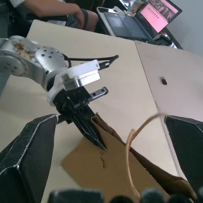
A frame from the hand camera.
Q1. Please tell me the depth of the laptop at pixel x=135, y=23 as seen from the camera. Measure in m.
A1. 1.150 m

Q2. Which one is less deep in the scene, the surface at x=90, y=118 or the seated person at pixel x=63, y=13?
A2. the surface at x=90, y=118

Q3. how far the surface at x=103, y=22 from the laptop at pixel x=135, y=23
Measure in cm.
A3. 26.2 cm

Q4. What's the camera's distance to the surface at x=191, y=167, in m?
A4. 0.078 m

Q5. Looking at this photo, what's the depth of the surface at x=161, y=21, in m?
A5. 1.048 m

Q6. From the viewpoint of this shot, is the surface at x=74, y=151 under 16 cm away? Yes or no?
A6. no

